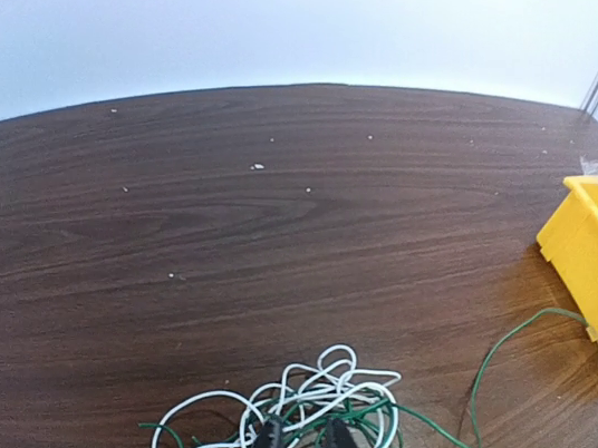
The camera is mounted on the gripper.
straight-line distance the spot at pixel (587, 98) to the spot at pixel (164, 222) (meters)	0.894
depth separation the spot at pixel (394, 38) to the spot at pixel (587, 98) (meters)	0.161
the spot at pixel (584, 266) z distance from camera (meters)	0.263
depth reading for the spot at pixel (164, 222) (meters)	0.295
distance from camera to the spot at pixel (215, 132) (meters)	0.390
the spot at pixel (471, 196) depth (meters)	0.361
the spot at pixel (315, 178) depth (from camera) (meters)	0.350
